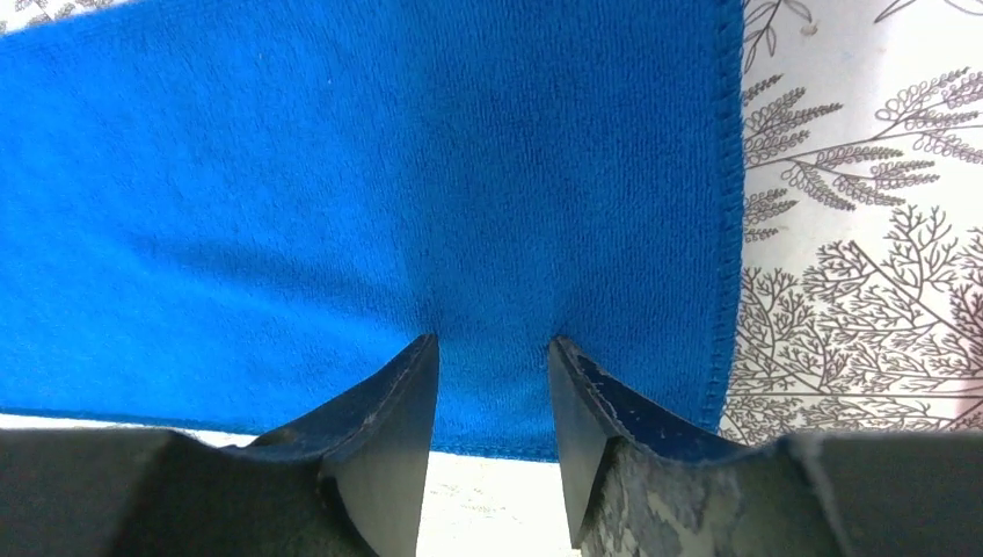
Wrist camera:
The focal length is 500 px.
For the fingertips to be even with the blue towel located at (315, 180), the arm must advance 4 centimeters.
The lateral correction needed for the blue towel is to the left.
